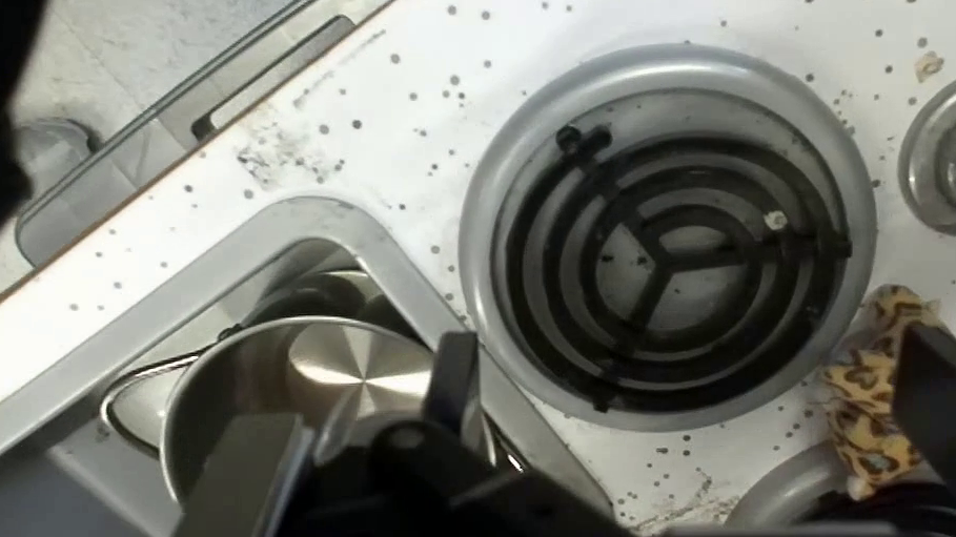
| the burner near (688, 218) width (centimetres) | 11 |
| the leopard-print stuffed toy z-depth (centimetres) | 25 |
